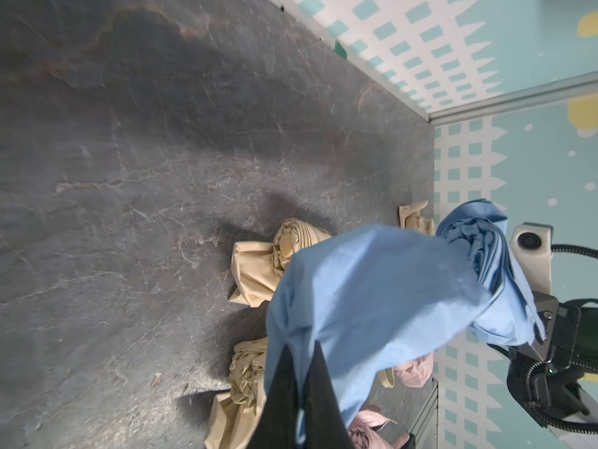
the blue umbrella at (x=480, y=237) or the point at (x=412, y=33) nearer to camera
the blue umbrella at (x=480, y=237)
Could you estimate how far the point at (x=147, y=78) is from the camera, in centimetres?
18.1 cm
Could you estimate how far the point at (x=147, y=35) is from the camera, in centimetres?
18.0 cm
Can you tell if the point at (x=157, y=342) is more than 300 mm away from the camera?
no
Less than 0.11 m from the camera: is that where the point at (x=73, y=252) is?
no
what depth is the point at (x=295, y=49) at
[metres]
0.292 m
